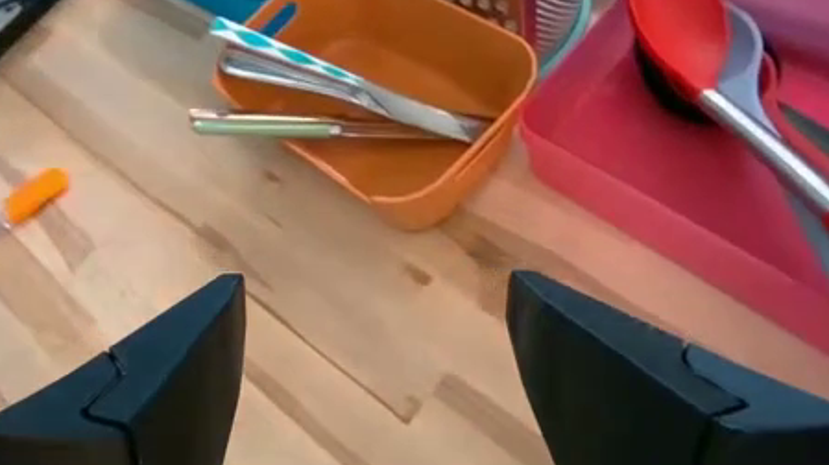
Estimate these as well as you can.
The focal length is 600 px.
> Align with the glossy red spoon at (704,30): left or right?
right
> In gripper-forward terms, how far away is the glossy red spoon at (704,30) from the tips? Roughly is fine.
0.30 m
